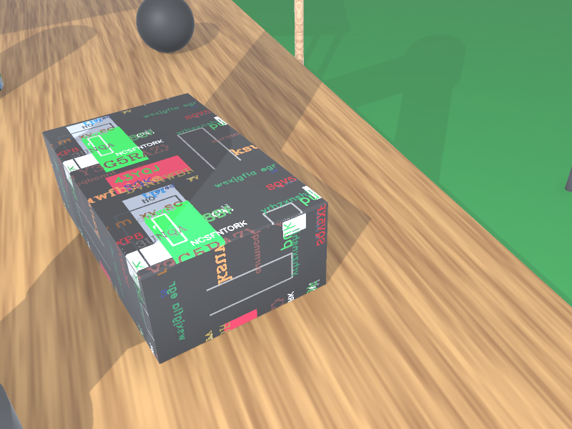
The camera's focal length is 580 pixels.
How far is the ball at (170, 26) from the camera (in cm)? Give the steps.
Actual size ≈ 5.8 cm
Edge pixels: (136, 26), (194, 26)
Apparent size = 194 − 136 = 58 px
Depth = focal length × actual size ÷ apparent size = 580 × 5.8 ÷ 58 = 58.0 cm
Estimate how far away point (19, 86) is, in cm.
55.3
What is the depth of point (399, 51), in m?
2.489
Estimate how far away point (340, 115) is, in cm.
48.9
